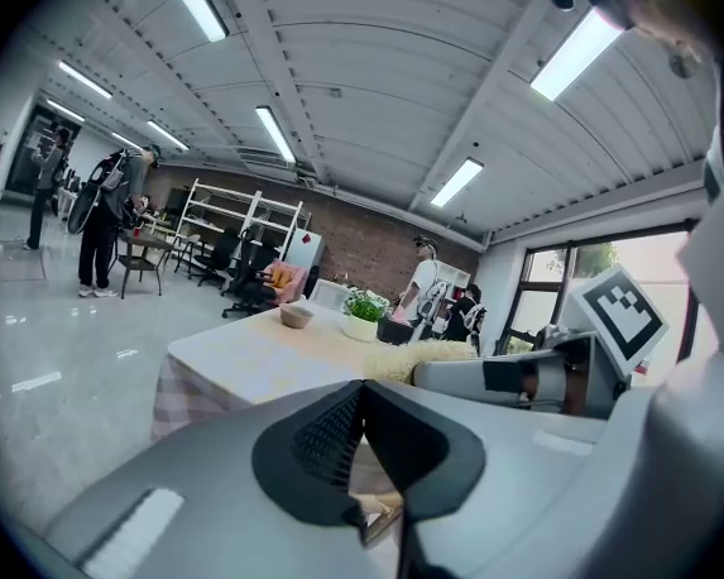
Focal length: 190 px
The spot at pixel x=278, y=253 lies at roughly three hundred thirty-four centimetres from the camera.
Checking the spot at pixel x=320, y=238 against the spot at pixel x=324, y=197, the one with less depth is the spot at pixel x=320, y=238.
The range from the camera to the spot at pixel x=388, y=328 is eighty centimetres.
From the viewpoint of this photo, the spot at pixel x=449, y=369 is twelve centimetres away.
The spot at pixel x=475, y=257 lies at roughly three hundred ninety-eight centimetres from the camera.
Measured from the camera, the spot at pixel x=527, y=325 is two hundred forty-seven centimetres away.
